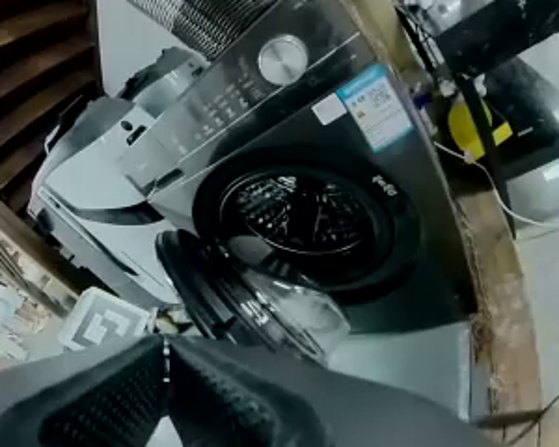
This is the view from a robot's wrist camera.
spatial distance the machine at [321, 174] to point [157, 97]	4.0 feet
less depth (point [142, 304] vs the machine at [321, 174])	the machine at [321, 174]
point [122, 32] camera depth	4.7 feet
closer one (point [407, 30], point [157, 97])	point [407, 30]
point [66, 97] z distance from camera	4.7 feet
distance camera to point [94, 66]	5.3 feet
camera range to point [36, 235]	4.4 feet
